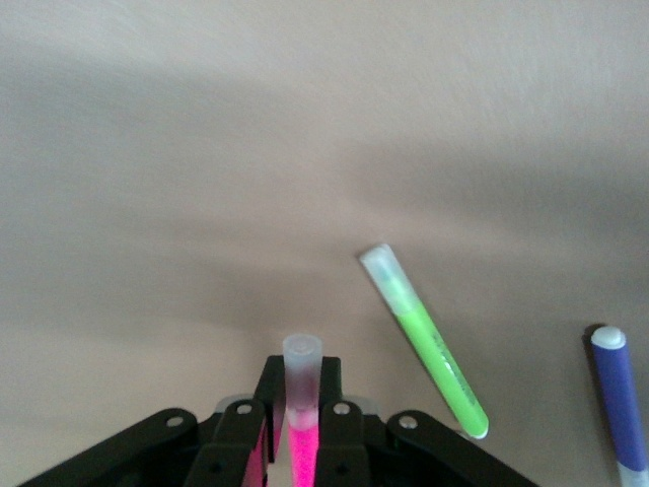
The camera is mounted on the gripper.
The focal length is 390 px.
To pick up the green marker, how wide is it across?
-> 1.6cm
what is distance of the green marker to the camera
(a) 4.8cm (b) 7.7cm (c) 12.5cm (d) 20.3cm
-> (d)
